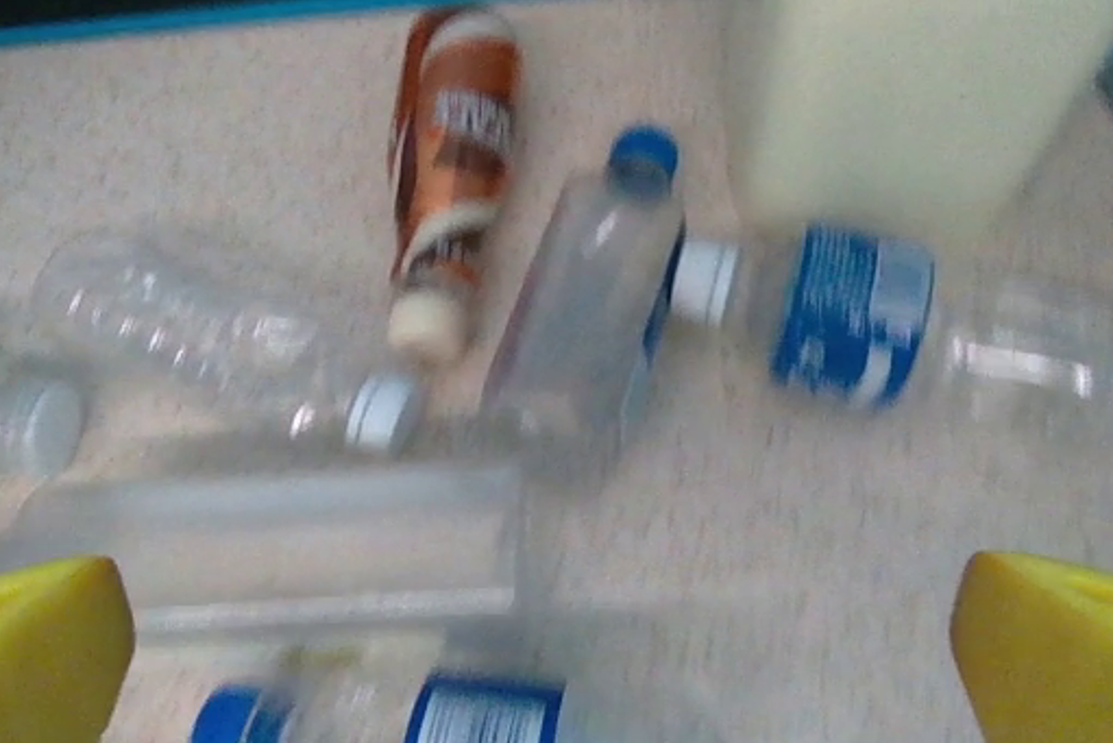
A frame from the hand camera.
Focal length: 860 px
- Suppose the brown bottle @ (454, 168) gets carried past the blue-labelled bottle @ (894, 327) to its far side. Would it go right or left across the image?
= right
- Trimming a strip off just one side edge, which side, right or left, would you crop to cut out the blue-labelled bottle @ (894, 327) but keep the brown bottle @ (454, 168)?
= right
